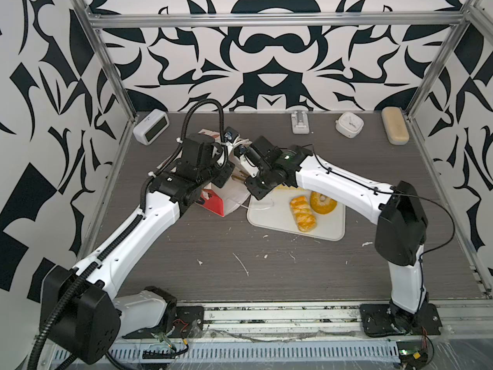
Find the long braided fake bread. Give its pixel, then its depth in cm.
(303, 213), 89.6 cm
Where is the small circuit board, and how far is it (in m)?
(412, 353), 0.715 m
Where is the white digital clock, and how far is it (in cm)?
(150, 129), 108.7 cm
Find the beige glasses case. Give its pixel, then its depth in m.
(397, 130), 1.125 m
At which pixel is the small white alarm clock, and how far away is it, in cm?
(349, 124), 115.0 cm
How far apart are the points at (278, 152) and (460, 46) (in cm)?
79.9
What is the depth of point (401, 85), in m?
1.176
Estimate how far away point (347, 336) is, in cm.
73.2
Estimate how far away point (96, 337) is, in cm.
41.4
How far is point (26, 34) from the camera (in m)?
0.716
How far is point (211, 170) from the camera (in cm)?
67.6
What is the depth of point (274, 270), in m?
0.836
